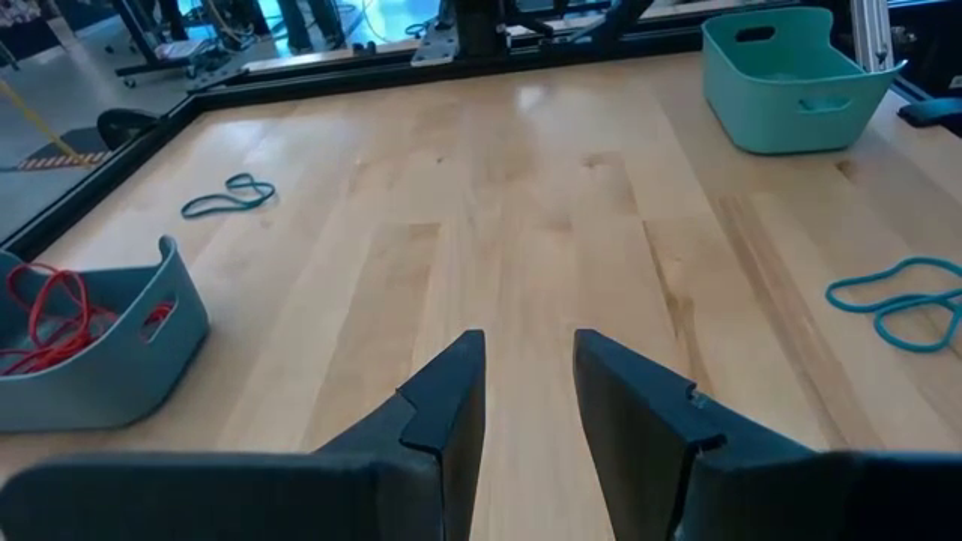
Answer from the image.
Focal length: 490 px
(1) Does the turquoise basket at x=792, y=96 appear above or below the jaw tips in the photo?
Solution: above
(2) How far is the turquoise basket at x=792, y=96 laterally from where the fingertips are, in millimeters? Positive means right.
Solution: +194
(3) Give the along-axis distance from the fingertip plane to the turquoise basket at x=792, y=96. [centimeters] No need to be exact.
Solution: 25
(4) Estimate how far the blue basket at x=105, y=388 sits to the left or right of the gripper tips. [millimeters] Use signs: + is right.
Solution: -194
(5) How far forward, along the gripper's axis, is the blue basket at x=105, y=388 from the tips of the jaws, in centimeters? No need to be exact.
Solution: 10
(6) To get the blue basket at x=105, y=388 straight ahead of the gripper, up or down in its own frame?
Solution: down
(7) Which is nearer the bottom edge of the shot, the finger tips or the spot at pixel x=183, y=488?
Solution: the spot at pixel x=183, y=488
